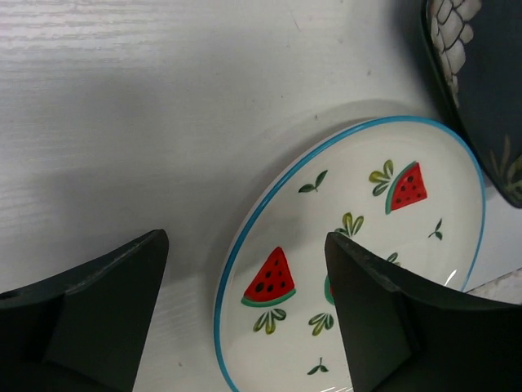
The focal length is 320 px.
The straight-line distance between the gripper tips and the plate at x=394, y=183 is 10.9cm.
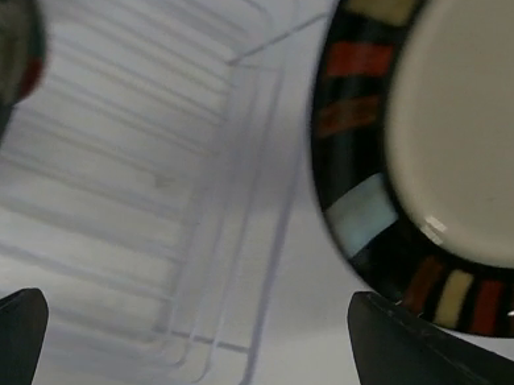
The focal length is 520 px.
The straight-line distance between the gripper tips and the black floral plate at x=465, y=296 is 14.5cm.
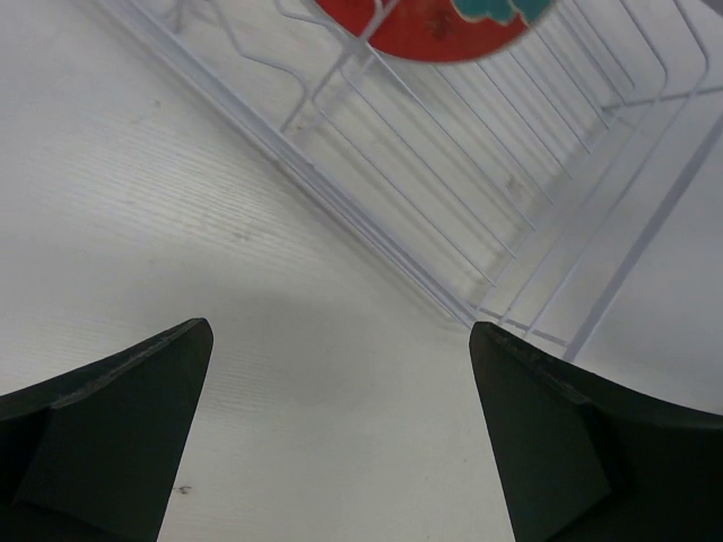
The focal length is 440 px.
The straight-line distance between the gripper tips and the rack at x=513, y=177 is 29.6cm.
